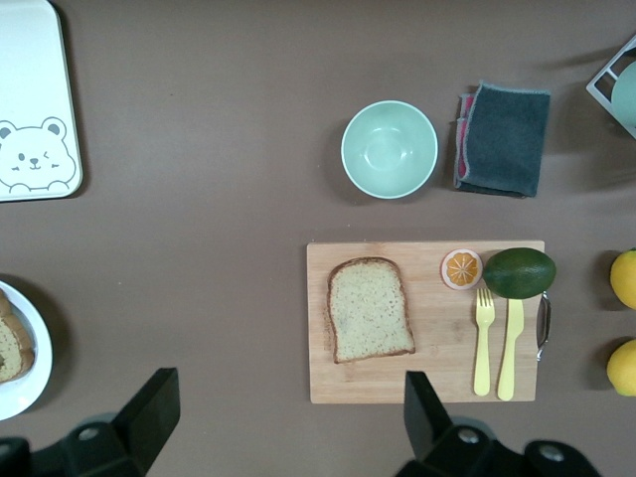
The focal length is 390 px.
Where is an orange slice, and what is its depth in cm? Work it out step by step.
Position in the image: (462, 267)
Opposite edges: (462, 248), (462, 289)
Span in pixels = 289 − 248 = 41 px
Physical span ≈ 5.7 cm
Depth = focal length × physical span / span in pixels = 390 × 5.7 / 41 = 54.2 cm
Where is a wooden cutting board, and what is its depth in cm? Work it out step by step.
Position in the image: (440, 310)
Opposite edges: (425, 242), (427, 375)
Span in pixels = √((427 − 425)² + (375 − 242)²) = 133 px
Physical span ≈ 19.5 cm
Depth = focal length × physical span / span in pixels = 390 × 19.5 / 133 = 57.2 cm
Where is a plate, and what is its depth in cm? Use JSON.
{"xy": [18, 393], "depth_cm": 56.3}
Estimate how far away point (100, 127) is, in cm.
53.7
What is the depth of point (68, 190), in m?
0.545
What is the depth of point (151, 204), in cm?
54.9
